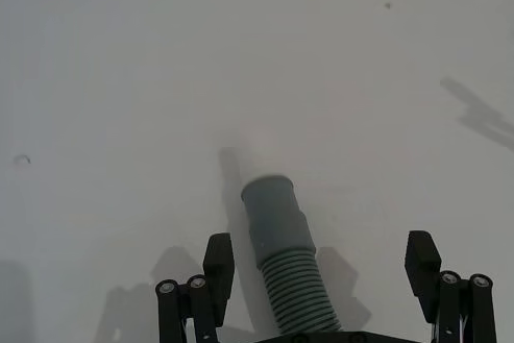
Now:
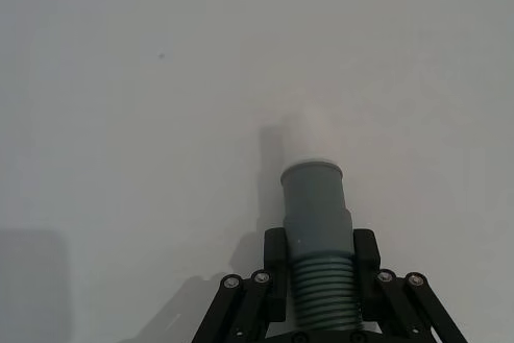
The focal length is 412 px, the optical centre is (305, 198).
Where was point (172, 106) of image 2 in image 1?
[196, 139]
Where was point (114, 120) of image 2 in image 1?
[151, 149]
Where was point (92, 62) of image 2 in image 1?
[133, 104]
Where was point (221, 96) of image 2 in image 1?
[235, 131]
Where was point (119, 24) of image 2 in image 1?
[154, 75]
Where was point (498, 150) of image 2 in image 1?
[456, 176]
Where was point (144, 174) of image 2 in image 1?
[175, 191]
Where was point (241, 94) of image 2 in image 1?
[250, 130]
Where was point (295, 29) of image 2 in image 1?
[293, 79]
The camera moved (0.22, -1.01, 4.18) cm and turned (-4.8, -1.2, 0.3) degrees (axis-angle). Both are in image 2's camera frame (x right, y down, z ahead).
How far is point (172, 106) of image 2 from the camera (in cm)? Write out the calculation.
Same point in image 1: (196, 139)
Lens distortion: small
Corrected for the turn = (196, 139) rotated by (4.8, 1.2, -0.3) degrees = (203, 104)
Disparity in x = 203 − 172 = 31 px
Pixels from centre = 203 − 305 = -102 px
Depth = (focal length × move right − pixels from centre × move ahead) / disparity = (412 × 0.22 − (-102) × 4.18) / 31 = (90.64 − (-426.36)) / 31 = 517 / 31 = 16.7 cm
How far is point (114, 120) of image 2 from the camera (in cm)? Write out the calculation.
Same point in image 1: (151, 149)
Lens distortion: small
Corrected for the turn = (151, 149) rotated by (4.8, 1.2, -0.3) degrees = (158, 115)
Disparity in x = 158 − 114 = 44 px
Pixels from centre = 158 − 305 = -147 px
Depth = (focal length × move right − pixels from centre × move ahead) / disparity = (412 × 0.22 − (-147) × 4.18) / 44 = (90.64 − (-614.46)) / 44 = 705.1 / 44 = 16.0 cm
